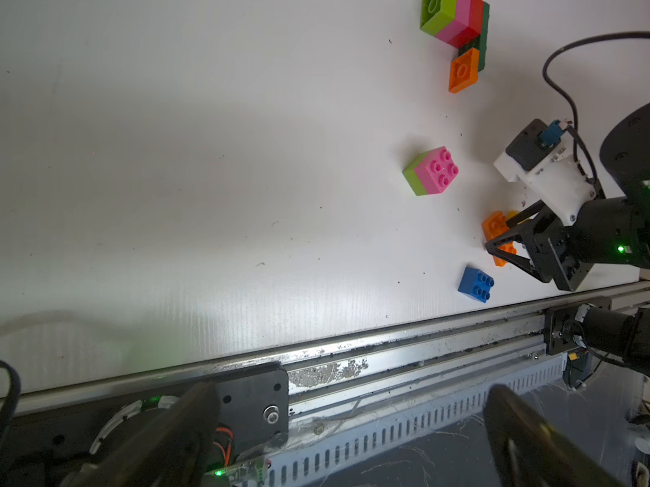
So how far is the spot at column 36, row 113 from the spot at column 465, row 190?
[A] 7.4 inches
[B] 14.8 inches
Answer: B
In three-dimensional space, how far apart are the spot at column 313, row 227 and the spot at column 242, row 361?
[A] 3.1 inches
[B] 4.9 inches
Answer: B
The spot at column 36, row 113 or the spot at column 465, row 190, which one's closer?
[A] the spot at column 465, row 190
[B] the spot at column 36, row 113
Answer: B
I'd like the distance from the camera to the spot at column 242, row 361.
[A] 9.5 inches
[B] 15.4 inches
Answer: A
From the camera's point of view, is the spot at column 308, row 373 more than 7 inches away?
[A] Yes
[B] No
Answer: A
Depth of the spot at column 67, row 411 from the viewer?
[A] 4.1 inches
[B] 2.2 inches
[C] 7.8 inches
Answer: C
